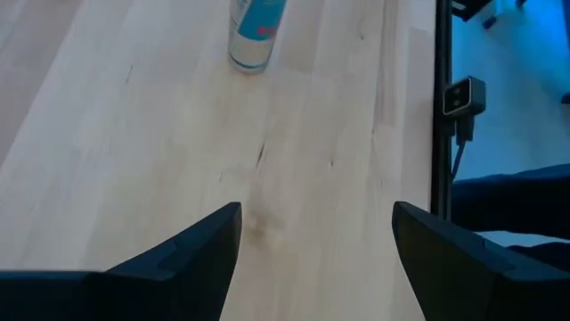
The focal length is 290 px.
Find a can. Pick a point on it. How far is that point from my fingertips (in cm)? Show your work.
Where the fingertips would meet: pixel (314, 214), depth: about 11.0 cm
Can: pixel (256, 14), depth: about 27.2 cm
Ahead = object depth - fingertip depth = 27.2 - 11.0 = 16.2 cm
Right of the fingertips: about -4.0 cm
Down from the fingertips: about -16.0 cm
Total distance = sqrt(ahead^2 + right^2 + down^2) = sqrt(16.2^2 + (-4.0)^2 + (-16.0)^2) = 23.1 cm
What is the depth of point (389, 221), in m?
0.356
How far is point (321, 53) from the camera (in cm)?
39.1
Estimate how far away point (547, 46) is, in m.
1.872
